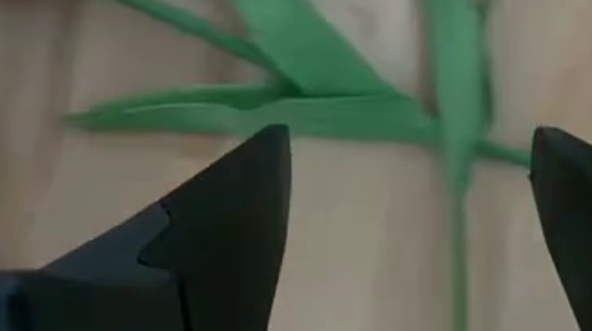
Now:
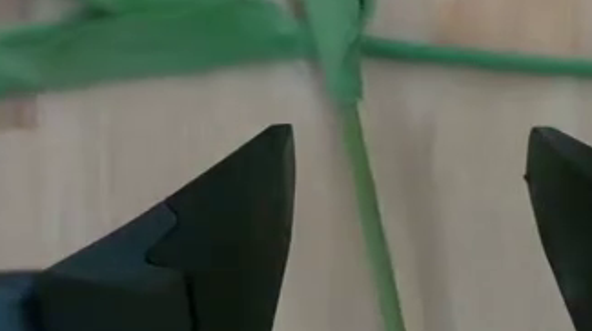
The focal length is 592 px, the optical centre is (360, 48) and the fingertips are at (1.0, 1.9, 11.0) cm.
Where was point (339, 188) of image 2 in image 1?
[439, 256]
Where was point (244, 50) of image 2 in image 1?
[390, 135]
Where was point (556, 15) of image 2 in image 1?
out of view
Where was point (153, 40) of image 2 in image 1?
[322, 115]
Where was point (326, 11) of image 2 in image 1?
[455, 117]
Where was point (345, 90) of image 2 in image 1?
[456, 177]
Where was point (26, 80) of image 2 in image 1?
[226, 127]
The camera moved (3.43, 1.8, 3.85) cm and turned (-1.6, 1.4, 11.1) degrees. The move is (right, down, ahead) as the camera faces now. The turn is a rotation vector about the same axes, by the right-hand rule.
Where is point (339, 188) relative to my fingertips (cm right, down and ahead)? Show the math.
In image 1: (439, 256)
Lens distortion: small
Corrected for the turn = (439, 256) rotated by (1.6, -1.4, -11.1) degrees = (460, 220)
Shift in x = 460 - 339 = 121 px
Pixels from centre = 460 - 360 = 100 px
Depth = (focal length × move right - pixels from centre × move ahead) / shift = (592 × 3.43 - 100 × 3.85) / 121 = (2030.56 - 385) / 121 = 1645.56 / 121 = 13.6 cm
Right of the camera = (x - centre x) × depth / focal length = (339 - 360) × 13.6 / 592 = -0.5 cm
Down from the camera = (y - centre y) × depth / focal length = (188 - 48) × 13.6 / 592 = 3.2 cm
Offset = (right, down, depth) - fingertips = (-0.5, 3.2, 13.6) - (1.0, 1.9, 11.0) = (-1.5, 1.3, 2.6) cm
Between the fingers? no
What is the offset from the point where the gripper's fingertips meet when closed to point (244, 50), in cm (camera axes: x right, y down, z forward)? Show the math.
In image 1: (390, 135)
Lens distortion: small
Corrected for the turn = (390, 135) rotated by (1.6, -1.4, -11.1) degrees = (390, 112)
Shift in x = 390 - 244 = 146 px
Pixels from centre = 390 - 360 = 30 px
Depth = (focal length × move right - pixels from centre × move ahead) / shift = (592 × 3.43 - 30 × 3.85) / 146 = (2030.56 - 115.5) / 146 = 1915.06 / 146 = 13.1 cm
Right of the camera = (x - centre x) × depth / focal length = (244 - 360) × 13.1 / 592 = -2.6 cm
Down from the camera = (y - centre y) × depth / focal length = (50 - 48) × 13.1 / 592 = 0.0 cm
Offset = (right, down, depth) - fingertips = (-2.6, 0.0, 13.1) - (1.0, 1.9, 11.0) = (-3.6, -1.9, 2.1) cm
Between the fingers? no
